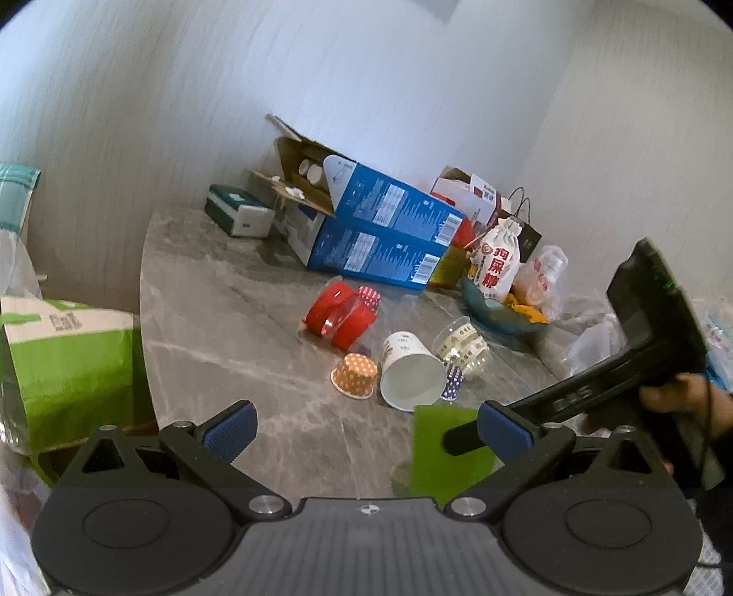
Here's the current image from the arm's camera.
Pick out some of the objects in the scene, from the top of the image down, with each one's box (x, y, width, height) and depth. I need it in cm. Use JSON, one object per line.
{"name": "blue cardboard box", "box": [271, 121, 192, 168], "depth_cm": 59.3}
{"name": "small white green box", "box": [204, 184, 71, 54], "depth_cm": 55.9}
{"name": "white drawstring bag", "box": [469, 218, 52, 85], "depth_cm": 69.2}
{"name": "blue bowl", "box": [461, 277, 85, 60], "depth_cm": 70.2}
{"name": "red polka-dot baking cup", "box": [357, 286, 24, 28], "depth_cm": 52.8}
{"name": "white paper cup", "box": [380, 331, 67, 81], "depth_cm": 34.8}
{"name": "orange polka-dot baking cup", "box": [331, 353, 46, 46], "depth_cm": 34.1}

